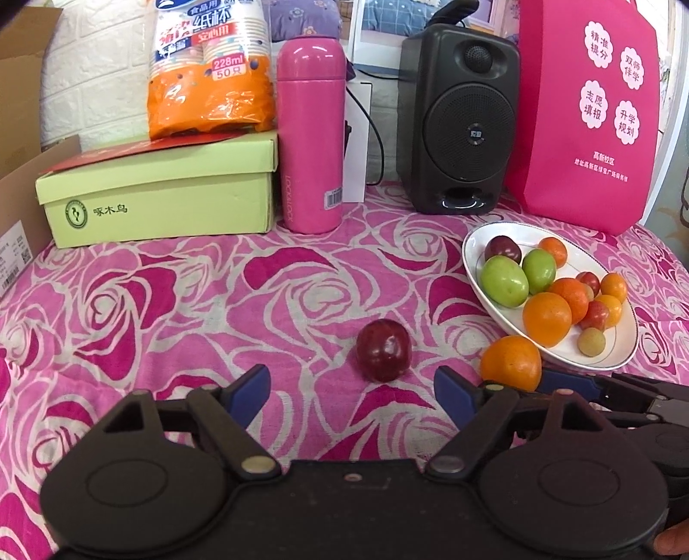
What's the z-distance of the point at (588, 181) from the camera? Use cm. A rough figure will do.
35 cm.
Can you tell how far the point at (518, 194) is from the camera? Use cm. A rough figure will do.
37 cm.
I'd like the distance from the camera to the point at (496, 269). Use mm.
246 mm.
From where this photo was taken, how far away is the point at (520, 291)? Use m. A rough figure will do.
0.24 m.
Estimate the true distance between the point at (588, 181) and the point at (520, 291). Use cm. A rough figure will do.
28 cm.
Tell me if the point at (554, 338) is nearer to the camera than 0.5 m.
Yes.
